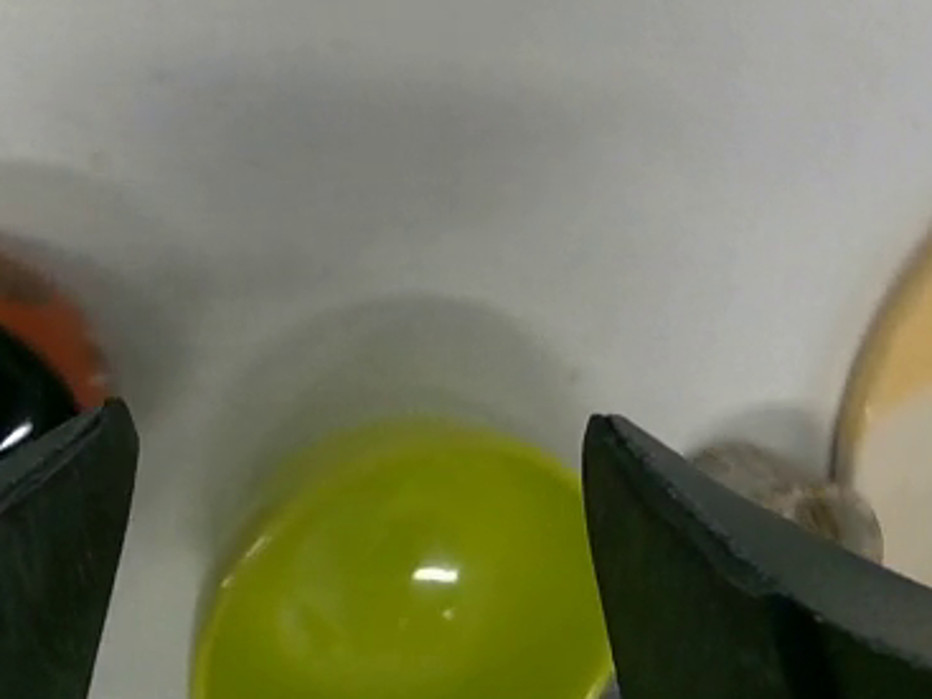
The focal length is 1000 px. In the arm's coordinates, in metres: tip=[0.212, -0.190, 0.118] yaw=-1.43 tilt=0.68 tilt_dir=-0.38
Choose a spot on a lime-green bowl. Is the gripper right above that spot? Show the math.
Lime-green bowl: at (402, 646)
Going straight down, the gripper lands at: (209, 256)
Error right in the picture ≈ 0.046 m
Error up in the picture ≈ -0.115 m
Picture right, in the arm's axes = (cos(yaw), sin(yaw)) = (cos(-1.43), sin(-1.43)) = (0.140, -0.990)
Picture up, in the arm's axes = (-sin(yaw), cos(yaw)) = (0.990, 0.140)
Move = error right × picture right + error up × picture up = 0.046 × (0.140, -0.990) + (-0.115) × (0.990, 0.140) = (-0.107, -0.062) m
Target = tip + move = (0.212, -0.190) + (-0.107, -0.062) = (0.105, -0.252) m
Distance to move = √((-0.107)² + (-0.062)²) = 0.124 m
Lined up (within 0.02 m)? 0.124 ≥ 0.02, so no
